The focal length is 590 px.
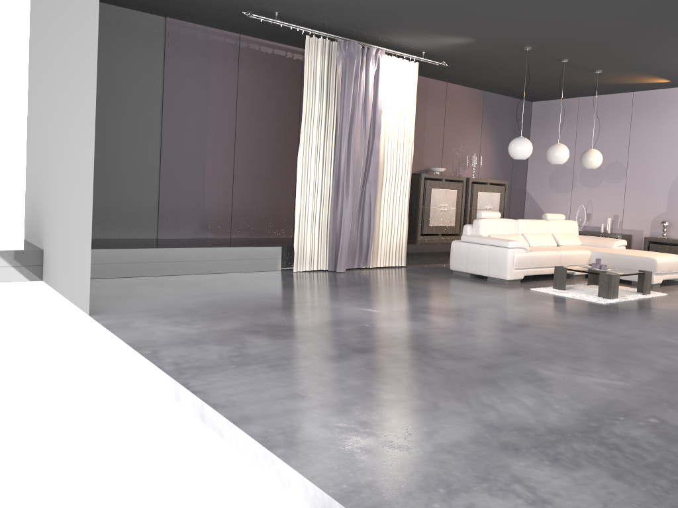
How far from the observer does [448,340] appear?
164 inches

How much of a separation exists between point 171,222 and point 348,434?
542 cm

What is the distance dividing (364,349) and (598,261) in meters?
4.17

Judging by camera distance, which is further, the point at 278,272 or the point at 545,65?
the point at 545,65

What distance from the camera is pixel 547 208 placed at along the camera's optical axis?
1136 centimetres

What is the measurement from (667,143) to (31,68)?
9.28 meters

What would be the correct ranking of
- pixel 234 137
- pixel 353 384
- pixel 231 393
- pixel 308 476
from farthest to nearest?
1. pixel 234 137
2. pixel 353 384
3. pixel 231 393
4. pixel 308 476

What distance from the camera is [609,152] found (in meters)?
10.4

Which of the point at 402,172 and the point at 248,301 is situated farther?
the point at 402,172

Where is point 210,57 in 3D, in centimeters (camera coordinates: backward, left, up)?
(-749, 164, 215)

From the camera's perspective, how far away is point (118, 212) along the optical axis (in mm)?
6965

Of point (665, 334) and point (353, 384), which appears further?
point (665, 334)

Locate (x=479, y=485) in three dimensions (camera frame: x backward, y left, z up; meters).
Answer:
(-2.07, -0.50, -0.92)

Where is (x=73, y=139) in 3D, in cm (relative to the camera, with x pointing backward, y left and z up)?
(-469, 212, 69)

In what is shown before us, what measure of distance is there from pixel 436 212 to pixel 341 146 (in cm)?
296

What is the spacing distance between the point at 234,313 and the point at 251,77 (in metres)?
4.20

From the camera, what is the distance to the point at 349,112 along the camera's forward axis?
23.8 feet

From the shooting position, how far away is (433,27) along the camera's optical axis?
6.91 m

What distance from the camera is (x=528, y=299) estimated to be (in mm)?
6107

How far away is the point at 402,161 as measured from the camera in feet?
26.6

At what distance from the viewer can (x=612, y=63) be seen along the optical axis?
8.17 metres

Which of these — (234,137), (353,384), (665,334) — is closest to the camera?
(353,384)

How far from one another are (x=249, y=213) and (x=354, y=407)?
549 centimetres
